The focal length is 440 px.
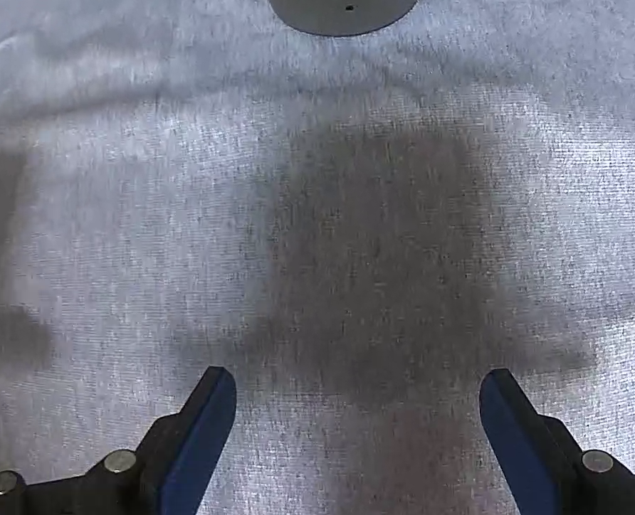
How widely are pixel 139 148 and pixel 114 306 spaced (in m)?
0.071

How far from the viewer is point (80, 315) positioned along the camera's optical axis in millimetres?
171

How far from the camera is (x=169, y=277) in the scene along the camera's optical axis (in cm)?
16.7

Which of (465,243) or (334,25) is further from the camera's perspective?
(334,25)

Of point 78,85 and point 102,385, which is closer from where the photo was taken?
point 102,385

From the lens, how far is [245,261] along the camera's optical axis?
16.2cm

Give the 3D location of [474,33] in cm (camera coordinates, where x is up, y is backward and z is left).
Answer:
(9.9, -16.6, -6.7)

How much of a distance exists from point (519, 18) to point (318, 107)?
10.4 centimetres

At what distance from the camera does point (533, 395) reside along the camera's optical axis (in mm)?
132

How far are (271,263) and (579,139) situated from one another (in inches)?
5.14

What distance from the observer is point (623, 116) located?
0.145m

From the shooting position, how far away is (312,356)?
150 millimetres

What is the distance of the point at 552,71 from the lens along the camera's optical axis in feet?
0.511

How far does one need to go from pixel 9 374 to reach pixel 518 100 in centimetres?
26.5

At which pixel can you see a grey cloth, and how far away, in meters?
(560, 97), 0.152 meters

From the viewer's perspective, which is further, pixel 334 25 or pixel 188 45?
pixel 188 45

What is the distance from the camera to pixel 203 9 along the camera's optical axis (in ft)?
0.645

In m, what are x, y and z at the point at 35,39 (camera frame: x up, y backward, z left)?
(0.146, -0.225, 0.195)
